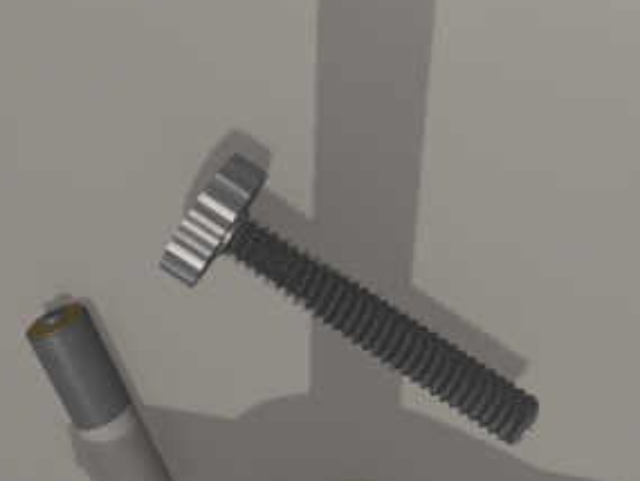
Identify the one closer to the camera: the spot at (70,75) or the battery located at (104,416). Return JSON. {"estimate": "spot at (70,75)"}
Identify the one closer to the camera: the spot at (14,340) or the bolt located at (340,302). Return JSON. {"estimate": "bolt located at (340,302)"}
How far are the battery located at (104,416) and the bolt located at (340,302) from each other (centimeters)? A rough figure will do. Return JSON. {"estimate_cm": 5}
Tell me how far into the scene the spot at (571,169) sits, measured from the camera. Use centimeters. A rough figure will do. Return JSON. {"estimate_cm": 11}
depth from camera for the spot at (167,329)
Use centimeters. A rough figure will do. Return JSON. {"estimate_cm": 14}
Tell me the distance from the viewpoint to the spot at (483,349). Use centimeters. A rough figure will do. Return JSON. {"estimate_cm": 12}
